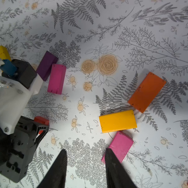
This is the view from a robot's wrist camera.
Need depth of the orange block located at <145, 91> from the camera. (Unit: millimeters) 185 millimeters
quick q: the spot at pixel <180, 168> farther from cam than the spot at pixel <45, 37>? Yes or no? No
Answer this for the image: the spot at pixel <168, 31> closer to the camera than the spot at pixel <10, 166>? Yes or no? No
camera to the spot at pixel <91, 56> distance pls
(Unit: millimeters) 226 millimeters
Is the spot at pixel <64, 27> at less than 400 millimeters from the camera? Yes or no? Yes
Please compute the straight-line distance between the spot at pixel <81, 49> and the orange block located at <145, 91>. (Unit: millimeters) 152 millimeters
